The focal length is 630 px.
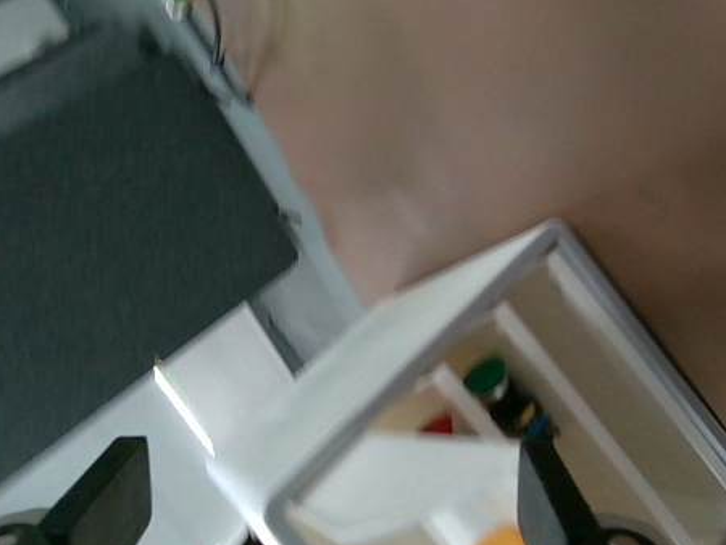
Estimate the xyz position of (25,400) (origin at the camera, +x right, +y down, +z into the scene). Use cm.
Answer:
(-130.5, 49.3, 245.2)

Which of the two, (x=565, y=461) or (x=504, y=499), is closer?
(x=504, y=499)

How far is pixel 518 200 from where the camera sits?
49.1 centimetres

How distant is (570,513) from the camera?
4.69 inches

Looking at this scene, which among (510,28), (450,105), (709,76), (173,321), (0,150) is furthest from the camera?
(173,321)

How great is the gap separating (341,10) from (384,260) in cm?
31.1

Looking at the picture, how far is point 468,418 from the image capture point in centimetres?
40.2

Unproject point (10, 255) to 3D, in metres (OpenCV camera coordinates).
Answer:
(-1.335, -0.066, 2.376)

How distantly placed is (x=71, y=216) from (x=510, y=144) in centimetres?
238.5

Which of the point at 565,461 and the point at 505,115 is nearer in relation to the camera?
the point at 505,115

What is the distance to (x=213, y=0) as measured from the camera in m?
0.672

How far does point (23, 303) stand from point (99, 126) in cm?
75.5

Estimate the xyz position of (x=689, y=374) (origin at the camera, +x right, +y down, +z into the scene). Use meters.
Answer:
(0.243, 0.076, 0.463)

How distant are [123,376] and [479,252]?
238.6 centimetres

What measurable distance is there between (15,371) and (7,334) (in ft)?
0.483

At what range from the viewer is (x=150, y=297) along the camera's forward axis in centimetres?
266.8

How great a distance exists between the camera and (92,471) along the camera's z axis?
0.134 m

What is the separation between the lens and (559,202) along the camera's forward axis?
0.456 meters

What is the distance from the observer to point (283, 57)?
0.633 m

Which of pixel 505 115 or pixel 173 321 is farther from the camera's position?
pixel 173 321

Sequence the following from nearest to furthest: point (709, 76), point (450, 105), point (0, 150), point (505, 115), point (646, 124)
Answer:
point (709, 76) < point (646, 124) < point (505, 115) < point (450, 105) < point (0, 150)

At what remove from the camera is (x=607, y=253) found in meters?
0.450

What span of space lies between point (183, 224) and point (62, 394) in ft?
2.716
